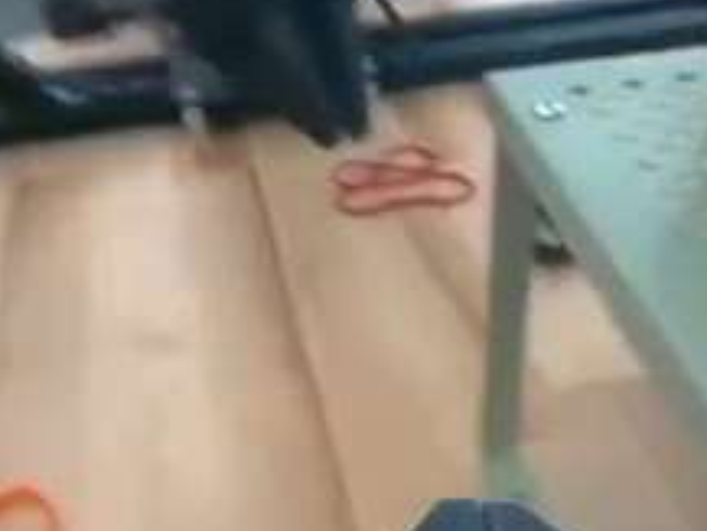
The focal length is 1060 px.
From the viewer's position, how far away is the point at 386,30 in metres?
0.720

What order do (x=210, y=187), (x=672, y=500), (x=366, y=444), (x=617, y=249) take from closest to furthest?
(x=617, y=249)
(x=672, y=500)
(x=366, y=444)
(x=210, y=187)

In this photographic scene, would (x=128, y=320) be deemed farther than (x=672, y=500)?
Yes

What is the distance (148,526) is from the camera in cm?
38.2

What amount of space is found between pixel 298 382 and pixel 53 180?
0.246m

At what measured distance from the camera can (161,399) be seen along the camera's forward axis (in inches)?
17.40

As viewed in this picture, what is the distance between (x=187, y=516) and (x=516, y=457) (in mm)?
125

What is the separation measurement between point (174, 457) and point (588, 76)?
0.705 ft

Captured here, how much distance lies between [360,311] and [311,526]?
5.29 inches

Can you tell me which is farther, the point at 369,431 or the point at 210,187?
the point at 210,187

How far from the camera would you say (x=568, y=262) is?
1.670 ft

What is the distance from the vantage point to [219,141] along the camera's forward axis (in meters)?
0.645

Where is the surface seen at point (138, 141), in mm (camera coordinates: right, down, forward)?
(-129, -73, 651)

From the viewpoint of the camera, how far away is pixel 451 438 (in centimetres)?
41.0

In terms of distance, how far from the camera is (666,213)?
0.245m

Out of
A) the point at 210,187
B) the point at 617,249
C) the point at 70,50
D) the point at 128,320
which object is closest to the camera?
the point at 617,249

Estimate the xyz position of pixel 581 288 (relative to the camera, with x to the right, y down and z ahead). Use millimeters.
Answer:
(107, 11, 491)

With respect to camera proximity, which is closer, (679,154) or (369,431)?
(679,154)

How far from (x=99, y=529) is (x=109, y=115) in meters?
0.340

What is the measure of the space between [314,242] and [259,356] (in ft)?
0.311

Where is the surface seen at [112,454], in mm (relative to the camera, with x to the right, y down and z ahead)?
(-95, 75, 416)

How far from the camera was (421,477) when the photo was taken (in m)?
0.393

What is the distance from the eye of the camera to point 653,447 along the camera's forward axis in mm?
396
